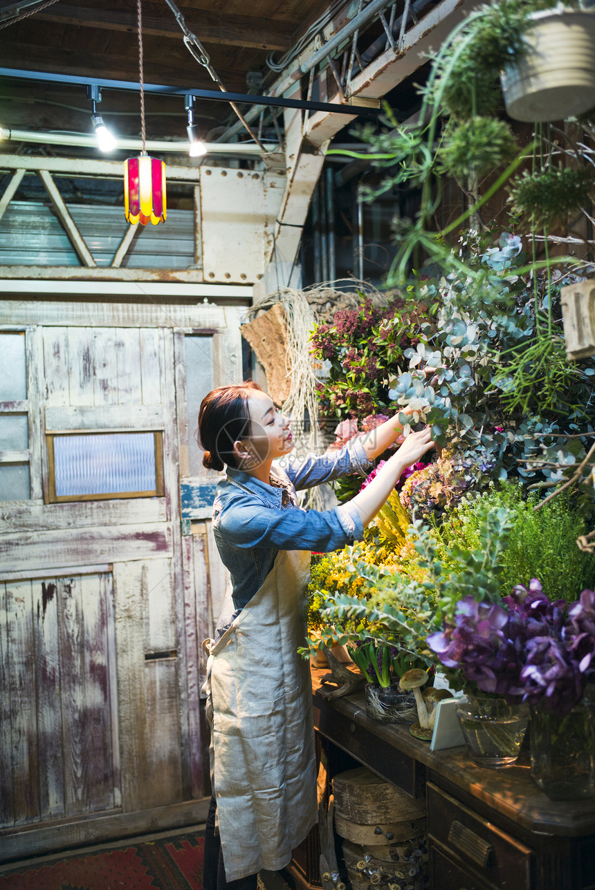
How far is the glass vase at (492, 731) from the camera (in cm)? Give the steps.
Opposite edges: (456, 714), (528, 714)
Real size ~ 14.6 cm
Size in the image = 528 - 456 = 72 px
Focal length ~ 690 px
Depth = focal length * real size / size in the image = 690 * 14.6 / 72 = 139.9 cm
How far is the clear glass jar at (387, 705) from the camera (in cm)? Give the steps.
Opposite edges: (365, 702), (416, 702)
Real size ~ 12.7 cm
Size in the image = 416 - 365 = 51 px
Depth = focal length * real size / size in the image = 690 * 12.7 / 51 = 171.8 cm
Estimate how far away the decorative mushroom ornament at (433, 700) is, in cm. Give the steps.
Opposite edges: (449, 691), (428, 727)
Real size ~ 9.9 cm
Size in the image = sqrt((449 - 428)**2 + (727 - 691)**2) = 42 px
Depth = focal length * real size / size in the image = 690 * 9.9 / 42 = 162.6 cm
